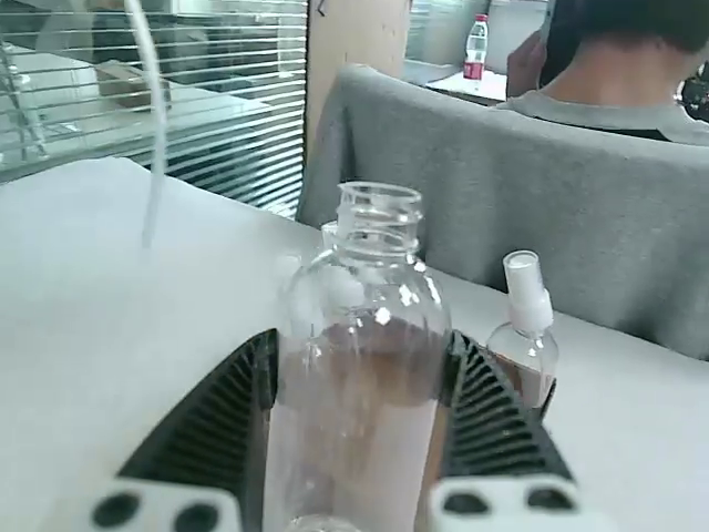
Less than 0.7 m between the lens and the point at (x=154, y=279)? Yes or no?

yes

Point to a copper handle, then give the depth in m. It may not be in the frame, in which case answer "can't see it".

can't see it

